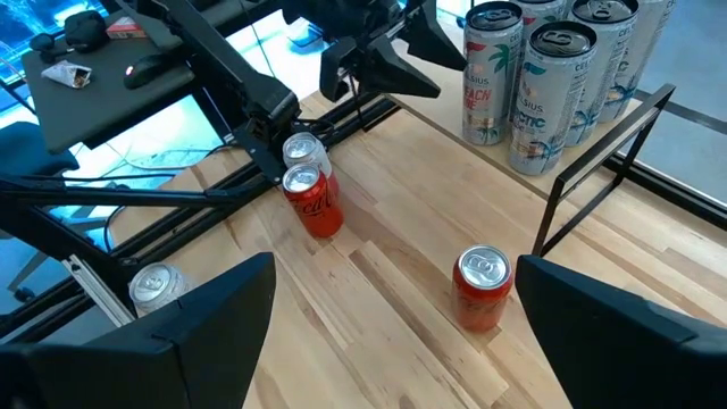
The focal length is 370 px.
To stop the tall silver printed beverage can at x=561, y=44 from being pushed sideways into the red can at x=309, y=193, which side of the tall silver printed beverage can at x=561, y=44 should a stopper go on, left or right, as the camera sees it? left
If someone wants the gripper to back off from the black-topped can at x=607, y=16, which way, left or right, should they move it in the camera's view? left
If this picture were projected onto a translucent screen, which side would the tall silver printed beverage can at x=561, y=44 be on for someone watching from behind it: right or left? left
If a bug swapped left and right in a detector, which object would it wrongly call the left one, the red can at x=309, y=193 or the black-topped can at x=607, y=16? the black-topped can
If the rule is 'grab the red can at x=309, y=193 unless it is closer to the camera than the tall silver printed beverage can at x=561, y=44', should the red can at x=309, y=193 be grabbed? yes
